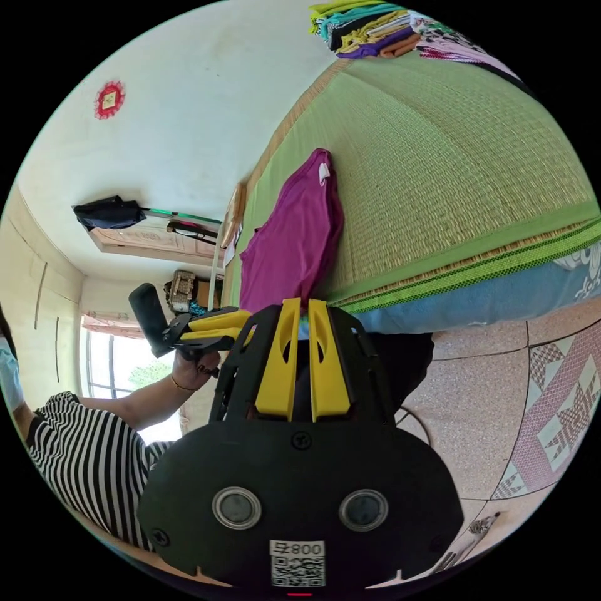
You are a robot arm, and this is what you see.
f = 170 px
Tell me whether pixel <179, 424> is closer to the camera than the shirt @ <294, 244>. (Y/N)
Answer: N
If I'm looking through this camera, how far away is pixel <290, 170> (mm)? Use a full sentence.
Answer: From the lens, pixel <290, 170> is about 493 millimeters away.
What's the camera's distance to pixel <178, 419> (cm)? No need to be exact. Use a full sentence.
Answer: The z-distance from the camera to pixel <178, 419> is 264 centimeters.
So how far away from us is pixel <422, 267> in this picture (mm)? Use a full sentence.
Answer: Pixel <422, 267> appears at a camera distance of 148 millimeters.
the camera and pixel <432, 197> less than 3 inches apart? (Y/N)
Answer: N
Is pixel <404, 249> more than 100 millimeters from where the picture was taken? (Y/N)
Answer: Y
